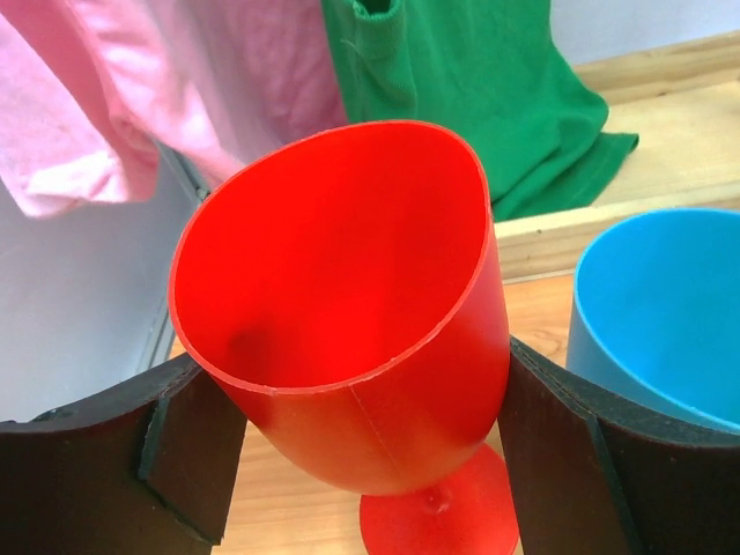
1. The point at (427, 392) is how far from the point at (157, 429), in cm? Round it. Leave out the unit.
5
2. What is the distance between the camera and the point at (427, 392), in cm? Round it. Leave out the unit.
9
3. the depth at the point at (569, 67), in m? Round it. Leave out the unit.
0.43
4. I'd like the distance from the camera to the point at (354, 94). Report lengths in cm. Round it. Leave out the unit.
25
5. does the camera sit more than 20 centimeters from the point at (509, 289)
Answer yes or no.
yes
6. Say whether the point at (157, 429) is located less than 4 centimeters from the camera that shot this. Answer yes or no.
no
